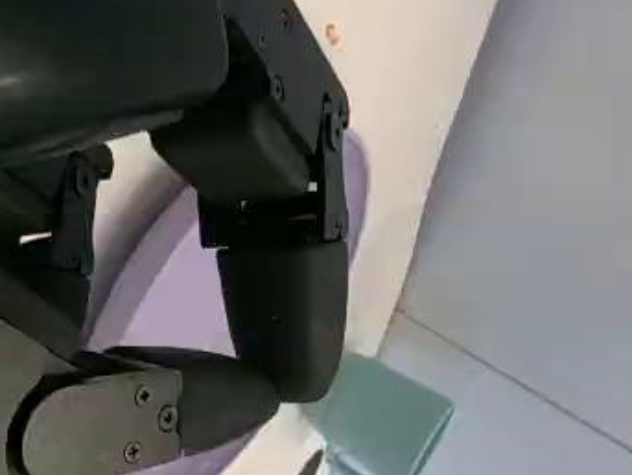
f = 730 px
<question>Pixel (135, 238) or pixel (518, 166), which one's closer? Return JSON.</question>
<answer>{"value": "pixel (135, 238)"}</answer>
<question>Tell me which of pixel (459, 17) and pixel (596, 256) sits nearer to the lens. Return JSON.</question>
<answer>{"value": "pixel (459, 17)"}</answer>
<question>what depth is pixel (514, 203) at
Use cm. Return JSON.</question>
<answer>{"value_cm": 54.6}</answer>
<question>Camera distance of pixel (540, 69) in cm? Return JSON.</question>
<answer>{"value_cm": 50.4}</answer>
